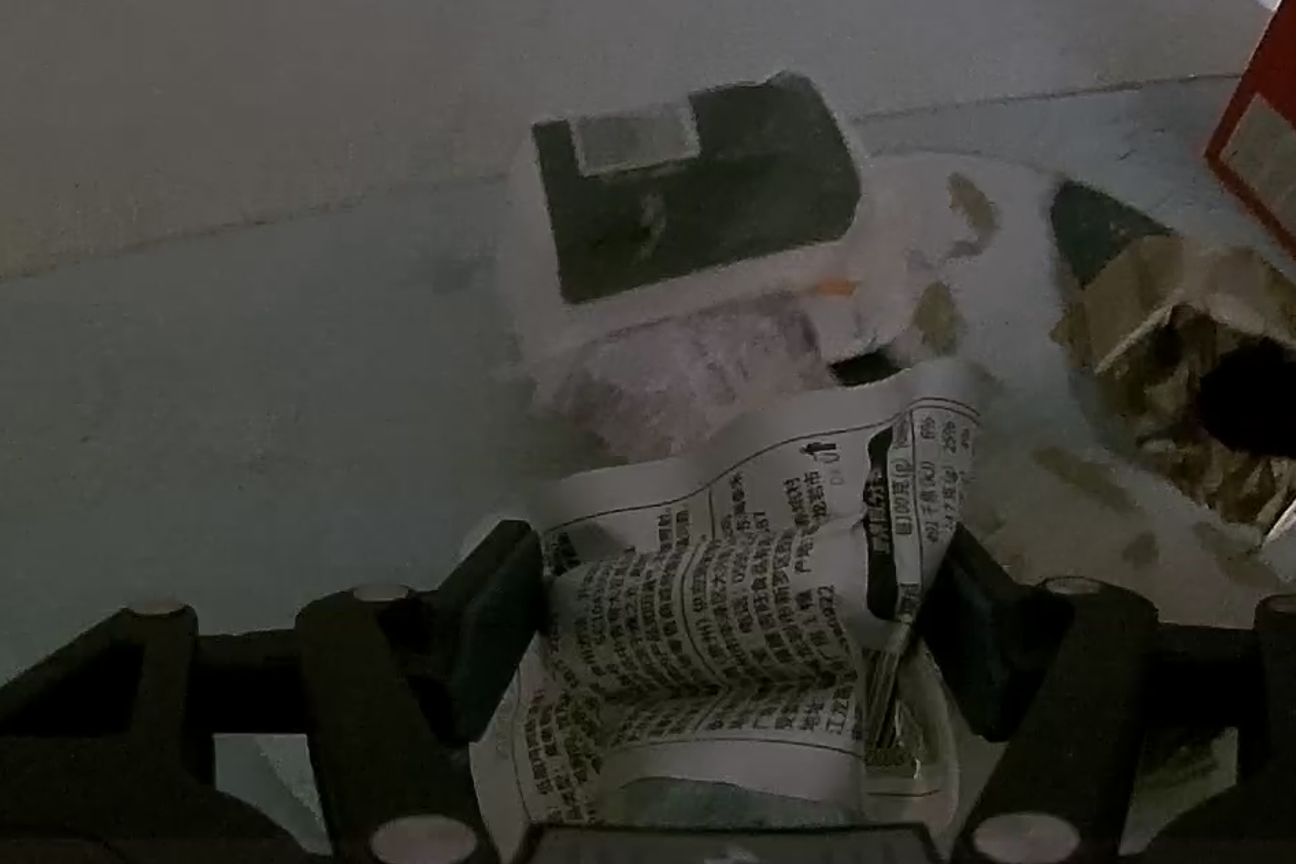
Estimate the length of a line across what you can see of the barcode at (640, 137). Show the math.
Real size ≈ 3.3 cm
Edges: (572, 149), (695, 129)
Size in pixels = √((695 - 572)² + (149 - 129)²) = 125 px
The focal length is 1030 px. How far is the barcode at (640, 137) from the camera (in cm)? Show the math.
Depth = focal length · real size / size in pixels = 1030 · 3.3 / 125 = 27.2 cm
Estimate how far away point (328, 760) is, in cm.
7.1
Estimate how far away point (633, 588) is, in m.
0.136
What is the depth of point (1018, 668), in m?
0.099
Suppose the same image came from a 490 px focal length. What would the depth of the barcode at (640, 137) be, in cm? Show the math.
Depth = focal length · real size / size in pixels = 490 · 3.3 / 125 = 12.9 cm
